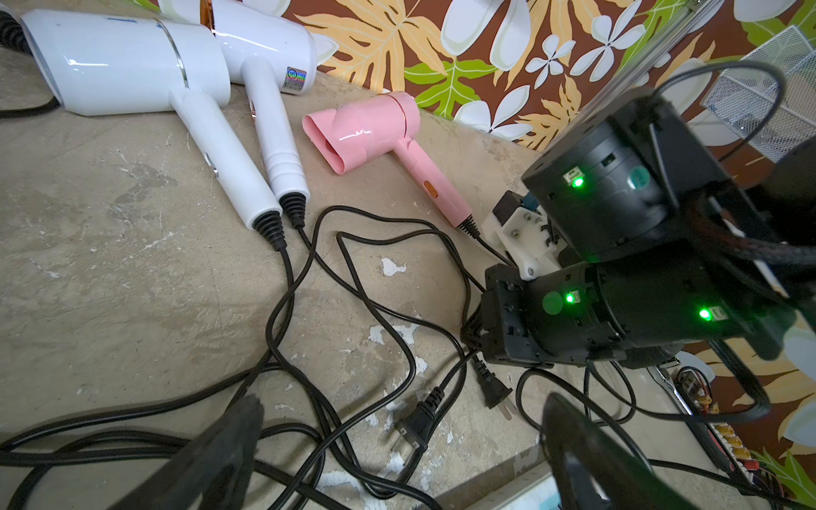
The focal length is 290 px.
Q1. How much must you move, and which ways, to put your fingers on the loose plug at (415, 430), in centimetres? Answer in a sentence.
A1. Seen from the gripper's frame, the fingertips reach the loose plug at (415, 430) by moving 0.8 centimeters right, 12.6 centimeters down and 7.4 centimeters forward.

